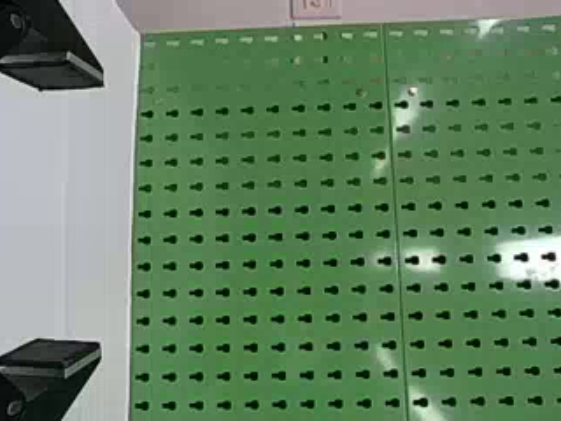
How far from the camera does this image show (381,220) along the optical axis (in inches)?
25.75

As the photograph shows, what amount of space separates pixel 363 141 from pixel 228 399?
49.6 centimetres

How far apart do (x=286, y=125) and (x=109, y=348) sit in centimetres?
47.2

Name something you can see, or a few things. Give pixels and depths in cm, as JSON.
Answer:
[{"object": "glossy green slotted pegboard", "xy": [262, 276], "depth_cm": 64.7}]

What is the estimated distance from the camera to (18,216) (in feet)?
1.351

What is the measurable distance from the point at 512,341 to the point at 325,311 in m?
0.310

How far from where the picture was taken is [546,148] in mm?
661

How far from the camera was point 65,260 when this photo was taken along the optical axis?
0.487m

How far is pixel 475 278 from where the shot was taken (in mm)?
634

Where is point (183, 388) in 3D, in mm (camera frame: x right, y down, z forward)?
(-161, 295, 622)

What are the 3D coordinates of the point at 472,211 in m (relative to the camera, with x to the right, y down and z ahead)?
(0.330, 0.002, 0.650)

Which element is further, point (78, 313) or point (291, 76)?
point (291, 76)

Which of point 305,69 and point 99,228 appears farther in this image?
point 305,69

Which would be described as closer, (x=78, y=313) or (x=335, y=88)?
(x=78, y=313)

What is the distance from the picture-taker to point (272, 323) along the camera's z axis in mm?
634

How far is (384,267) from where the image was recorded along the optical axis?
641 mm

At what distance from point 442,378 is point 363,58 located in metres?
0.570

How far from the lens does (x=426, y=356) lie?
0.618 meters
